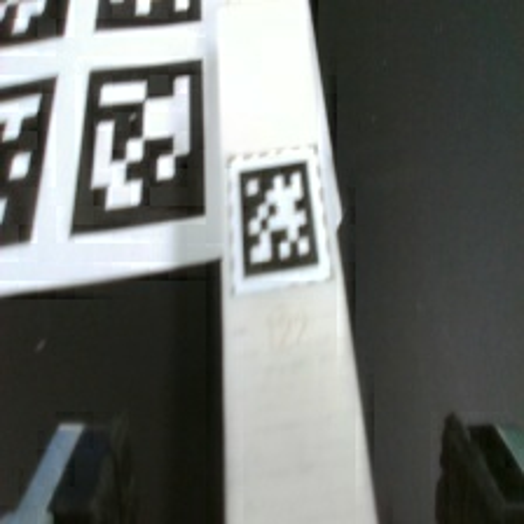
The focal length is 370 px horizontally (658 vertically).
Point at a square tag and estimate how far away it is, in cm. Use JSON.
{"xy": [277, 204], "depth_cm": 10.0}
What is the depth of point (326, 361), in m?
0.085
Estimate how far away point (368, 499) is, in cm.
7.6
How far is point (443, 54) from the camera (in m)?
0.165
